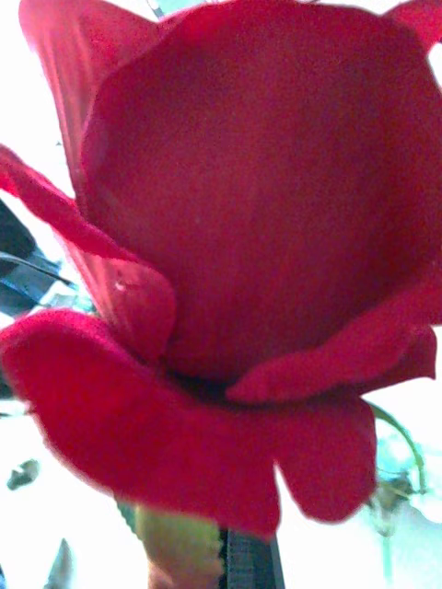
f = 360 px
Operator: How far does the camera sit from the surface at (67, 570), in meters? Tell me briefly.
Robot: The estimated depth of the surface at (67, 570) from the camera is 0.541 m.
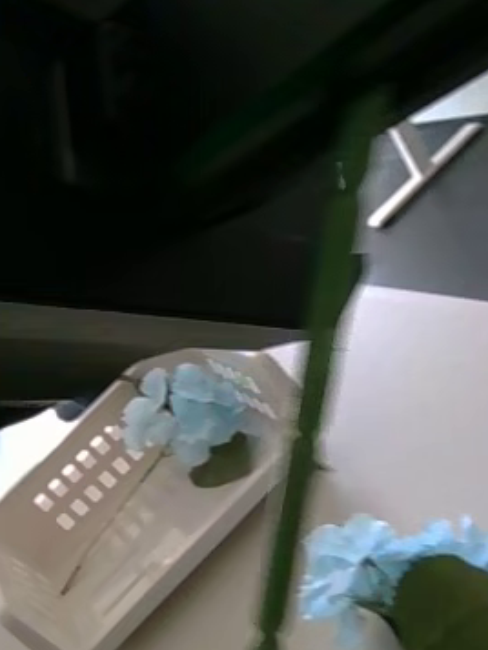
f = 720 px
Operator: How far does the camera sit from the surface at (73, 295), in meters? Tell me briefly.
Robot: The estimated depth of the surface at (73, 295) from the camera is 0.110 m.
